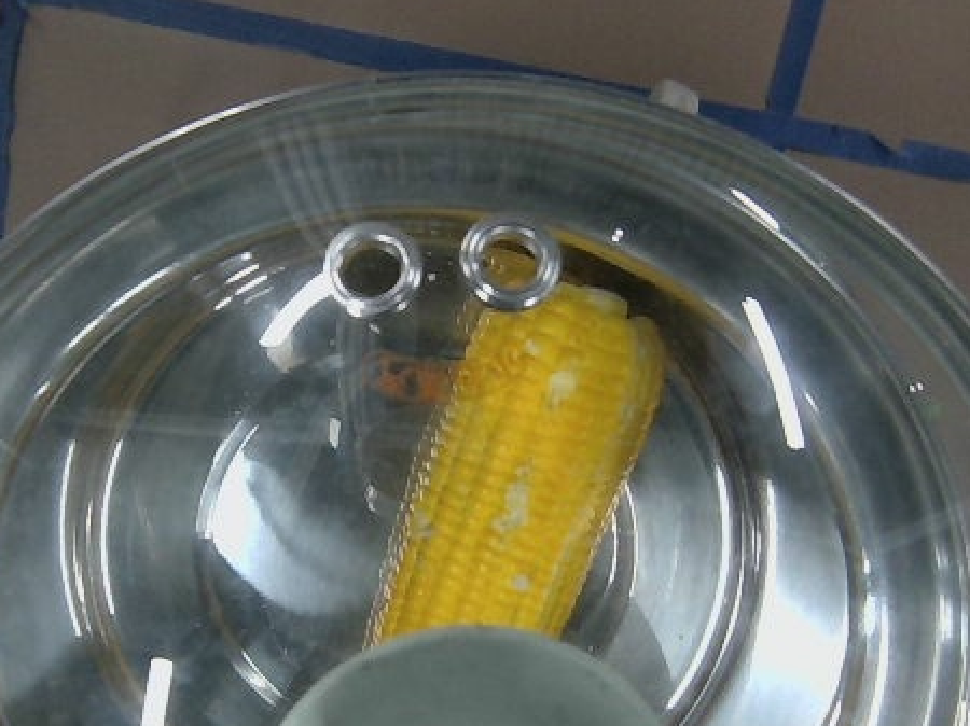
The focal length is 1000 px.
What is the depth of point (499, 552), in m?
0.246
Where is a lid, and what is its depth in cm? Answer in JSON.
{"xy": [126, 472], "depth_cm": 25.8}
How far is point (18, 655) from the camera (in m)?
0.236
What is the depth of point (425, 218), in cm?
21.7
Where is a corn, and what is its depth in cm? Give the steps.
Location: (537, 436)
Opposite edges: (427, 442), (605, 518)
Span in the image = √((605 − 427)² + (518 − 442)²) = 194 px
True span ≈ 4.9 cm
Distance from the camera = focal length × true span ÷ span in the image = 1000 × 4.9 ÷ 194 = 25.3 cm
